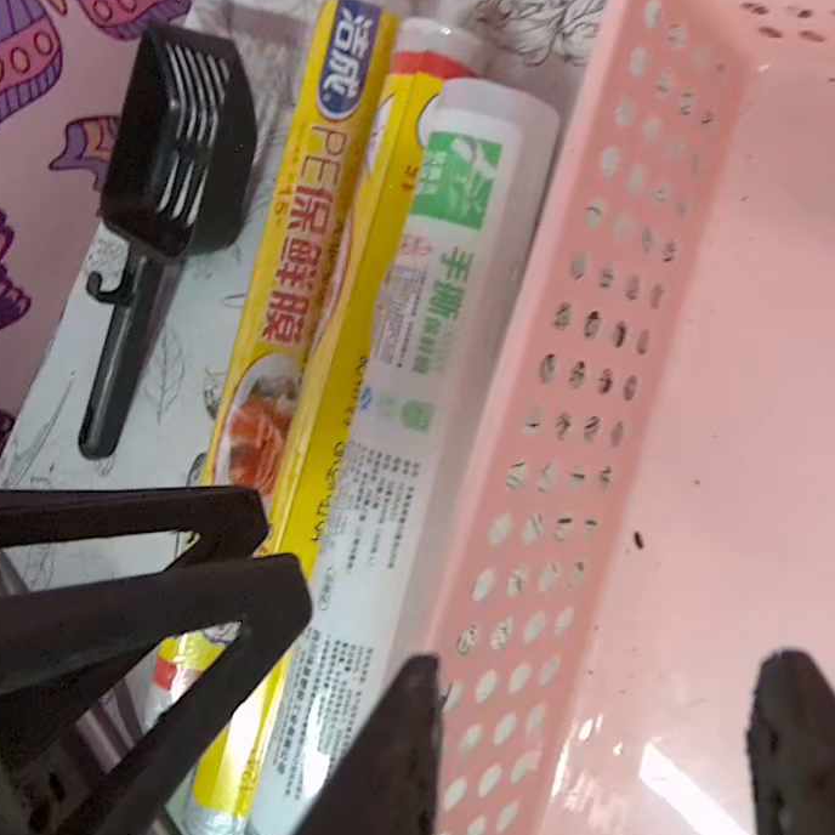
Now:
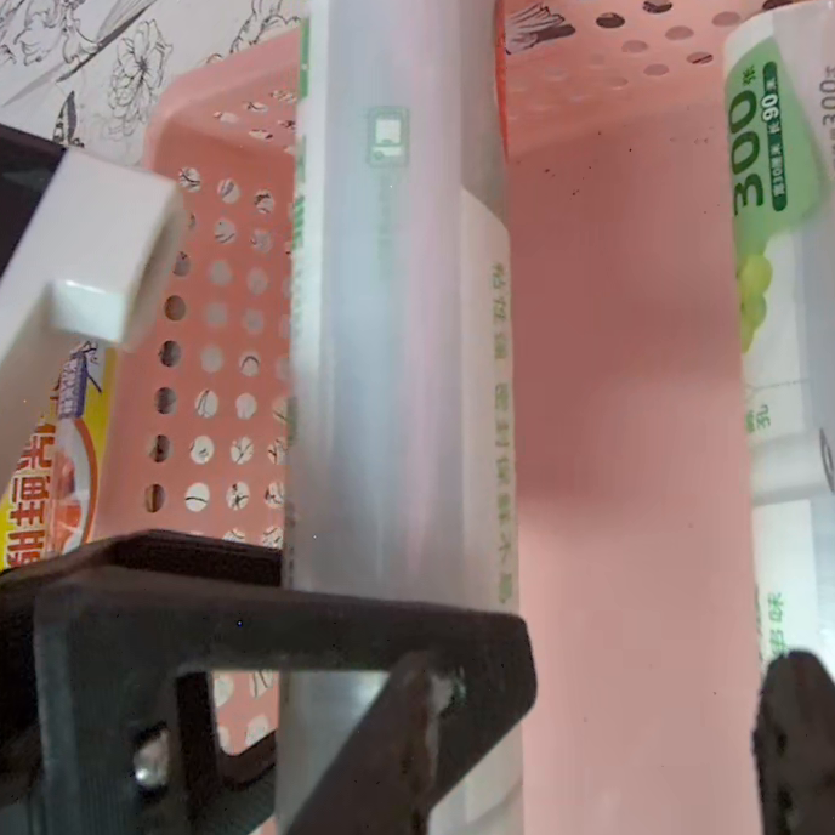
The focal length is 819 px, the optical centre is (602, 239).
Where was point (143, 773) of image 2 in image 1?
moved
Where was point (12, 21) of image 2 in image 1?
out of view
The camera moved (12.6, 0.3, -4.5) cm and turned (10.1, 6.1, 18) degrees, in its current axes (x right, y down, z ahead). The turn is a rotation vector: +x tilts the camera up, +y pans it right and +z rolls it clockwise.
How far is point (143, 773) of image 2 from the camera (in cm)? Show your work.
Same point in image 1: it moved, so can't triangulate
Depth by eye ≈ 11.2 cm
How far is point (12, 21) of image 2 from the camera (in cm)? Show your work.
Same point in image 1: out of view, so can't triangulate
Depth by eye ≈ 55.4 cm
